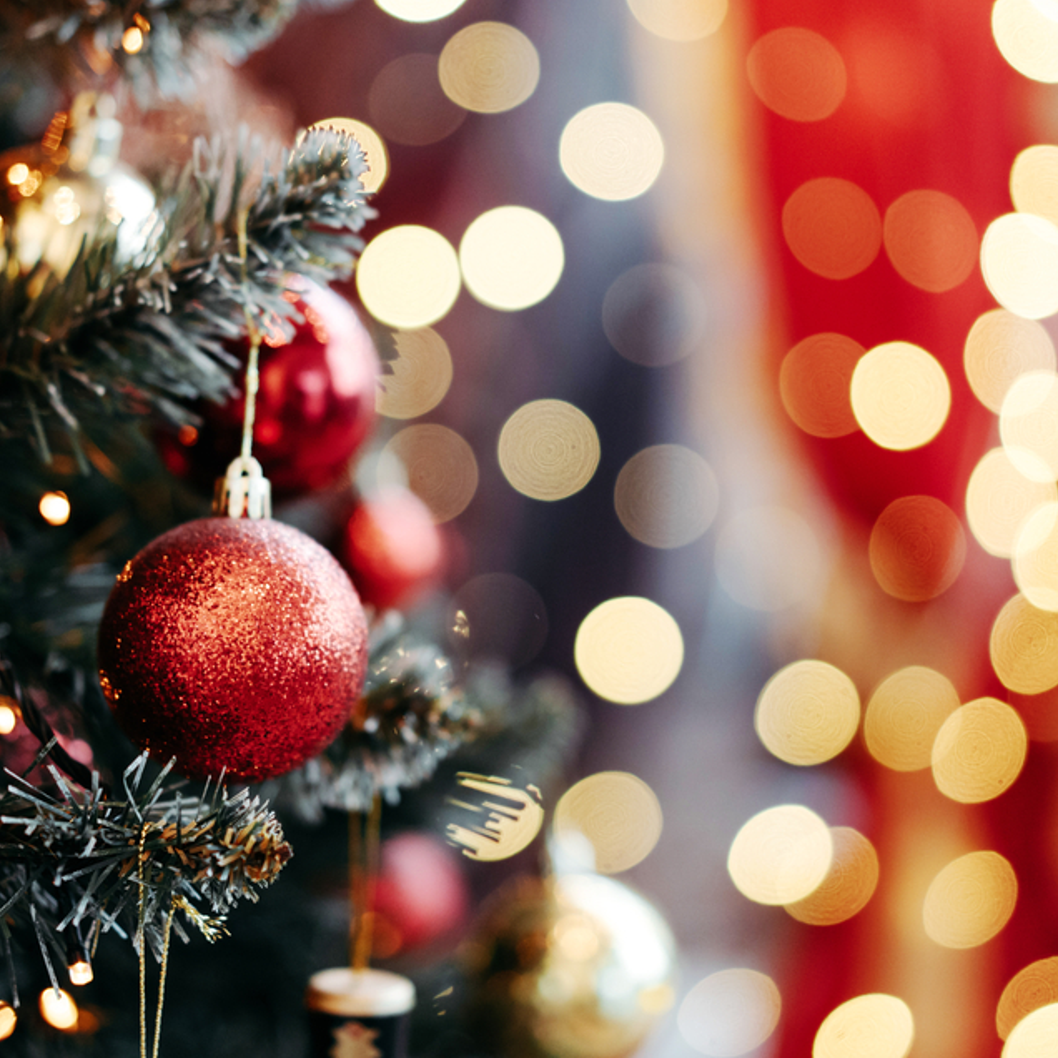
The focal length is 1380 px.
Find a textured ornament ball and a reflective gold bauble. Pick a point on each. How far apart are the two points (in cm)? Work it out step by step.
Textured ornament ball: pixel (233, 649), depth ~ 31.8 cm
Reflective gold bauble: pixel (47, 203), depth ~ 37.5 cm
Gap in the image plane ~ 13.1 cm
Depth gap = 37.5 - 31.8 = 5.7 cm
Straight-line distance = sqrt(gap in the image plane**2 + depth gap**2) = sqrt(13.1**2 + 5.7**2) = 14.3 cm
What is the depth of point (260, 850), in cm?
29.3
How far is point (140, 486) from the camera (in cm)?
44.0
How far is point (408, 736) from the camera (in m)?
0.359
